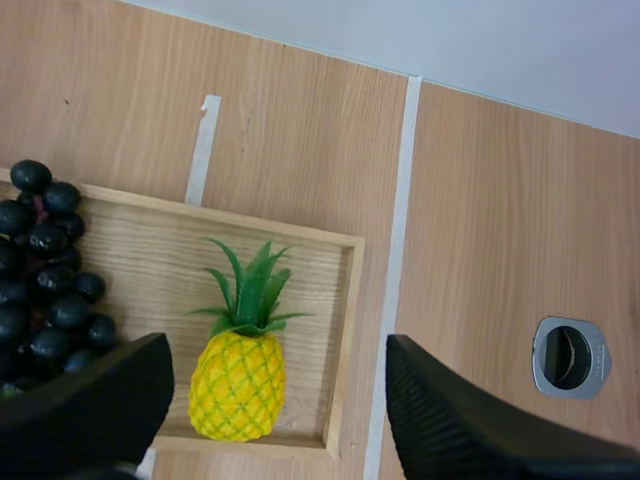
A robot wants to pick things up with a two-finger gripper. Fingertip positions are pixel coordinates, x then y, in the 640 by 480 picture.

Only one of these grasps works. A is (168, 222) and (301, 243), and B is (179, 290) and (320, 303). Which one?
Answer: B

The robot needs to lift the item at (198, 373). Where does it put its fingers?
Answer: [[182, 353], [304, 330]]

